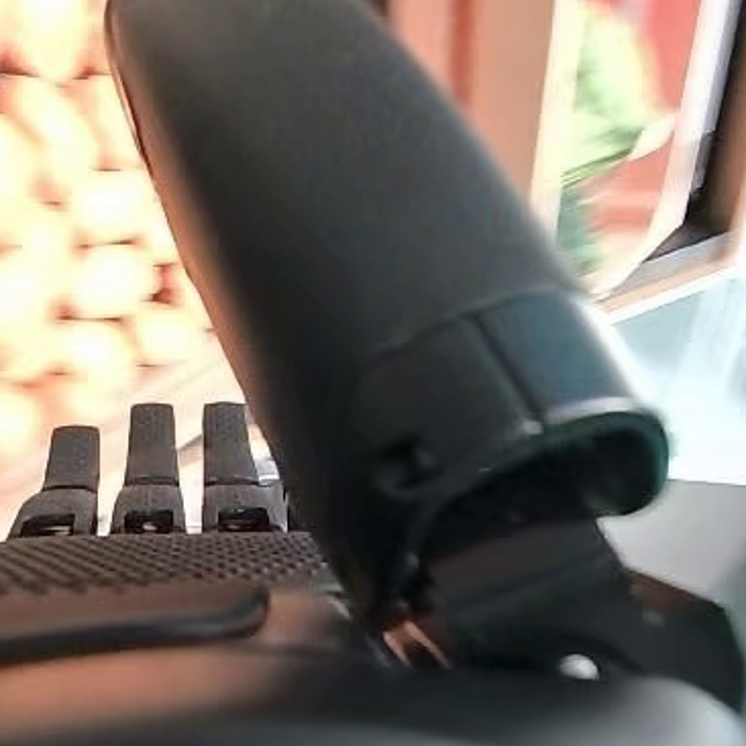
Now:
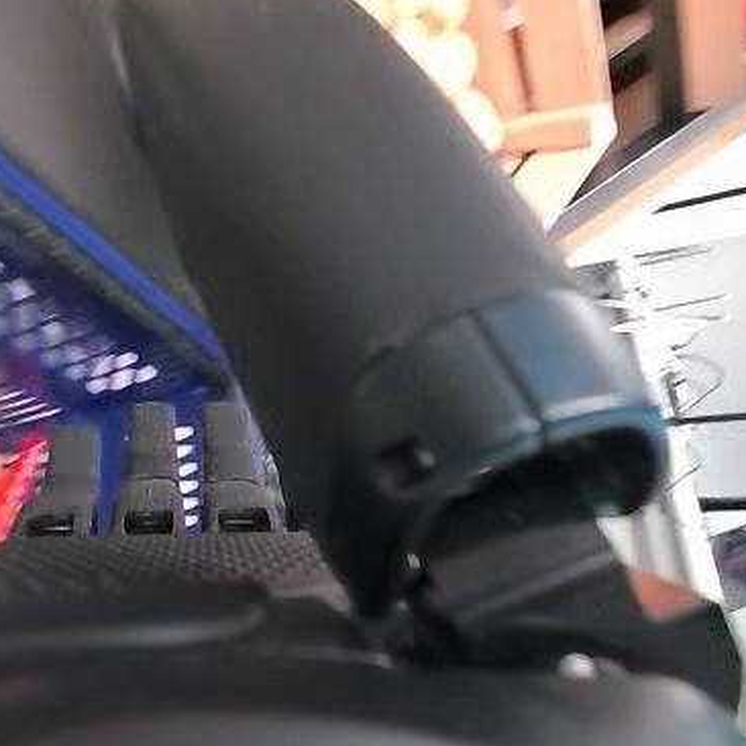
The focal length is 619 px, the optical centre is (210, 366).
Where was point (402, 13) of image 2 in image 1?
[116, 166]
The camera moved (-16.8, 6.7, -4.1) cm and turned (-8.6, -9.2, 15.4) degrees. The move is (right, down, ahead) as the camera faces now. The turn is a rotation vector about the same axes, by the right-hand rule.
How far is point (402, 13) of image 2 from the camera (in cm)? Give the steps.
Same point in image 1: (116, 166)
Lens distortion: small
Corrected for the turn = (116, 166) rotated by (8.6, 9.2, -15.4) degrees = (148, 84)
Shift in x = 148 - 402 = -254 px
Pixels from centre = 148 - 210 = -62 px
Depth = (focal length * move right - pixels from centre * move ahead) / shift = (619 * (-16.8) - (-62) * (-4.1)) / (-254) = (-10399.2 - 254.2) / (-254) = -10653.4 / (-254) = 41.9 cm
